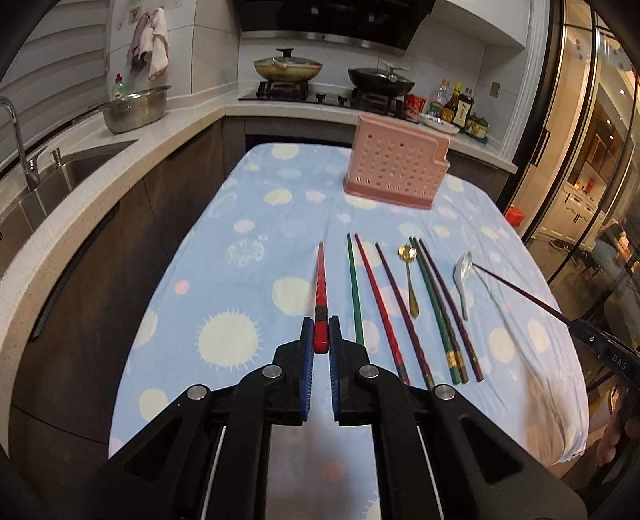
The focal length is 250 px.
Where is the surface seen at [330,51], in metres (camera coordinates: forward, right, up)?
(0.994, 0.056, 1.147)

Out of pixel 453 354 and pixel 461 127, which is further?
pixel 461 127

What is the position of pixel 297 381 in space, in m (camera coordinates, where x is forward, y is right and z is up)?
(0.070, -0.007, -0.038)

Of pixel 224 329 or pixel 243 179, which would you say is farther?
pixel 243 179

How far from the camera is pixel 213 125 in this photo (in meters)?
0.70

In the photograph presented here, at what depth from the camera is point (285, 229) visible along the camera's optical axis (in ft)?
1.14

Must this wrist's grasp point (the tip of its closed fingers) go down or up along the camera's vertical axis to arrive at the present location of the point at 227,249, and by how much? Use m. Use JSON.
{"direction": "up", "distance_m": 0.048}

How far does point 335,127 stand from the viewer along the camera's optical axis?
32.39 inches

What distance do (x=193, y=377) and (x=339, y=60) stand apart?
1.50 meters

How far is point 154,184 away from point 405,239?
1.778ft

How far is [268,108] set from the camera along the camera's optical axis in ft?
2.48

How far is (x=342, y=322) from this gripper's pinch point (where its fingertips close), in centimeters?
13.2

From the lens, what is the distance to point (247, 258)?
29.9 cm

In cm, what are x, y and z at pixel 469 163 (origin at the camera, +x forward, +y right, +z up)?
(88.1, 65.5, 42.5)

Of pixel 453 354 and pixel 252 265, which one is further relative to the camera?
pixel 252 265

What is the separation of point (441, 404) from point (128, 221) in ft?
1.78

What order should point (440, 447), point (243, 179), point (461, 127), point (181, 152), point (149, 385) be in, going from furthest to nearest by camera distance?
1. point (461, 127)
2. point (181, 152)
3. point (243, 179)
4. point (149, 385)
5. point (440, 447)

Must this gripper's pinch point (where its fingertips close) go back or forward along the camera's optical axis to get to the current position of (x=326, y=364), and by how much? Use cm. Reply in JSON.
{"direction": "forward", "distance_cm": 8.9}

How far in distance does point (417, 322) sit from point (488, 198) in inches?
22.08

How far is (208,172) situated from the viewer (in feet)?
2.53

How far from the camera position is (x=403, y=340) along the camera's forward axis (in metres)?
0.25

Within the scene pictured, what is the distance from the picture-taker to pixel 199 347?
20.9 cm

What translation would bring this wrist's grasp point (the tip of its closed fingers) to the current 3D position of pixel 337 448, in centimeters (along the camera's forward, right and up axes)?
(3.1, 1.4, -12.4)

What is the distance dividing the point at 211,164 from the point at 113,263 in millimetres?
573

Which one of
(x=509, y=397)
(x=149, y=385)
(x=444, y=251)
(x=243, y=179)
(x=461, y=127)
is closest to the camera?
(x=149, y=385)

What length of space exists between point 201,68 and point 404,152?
0.90m

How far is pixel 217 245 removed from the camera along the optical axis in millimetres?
307
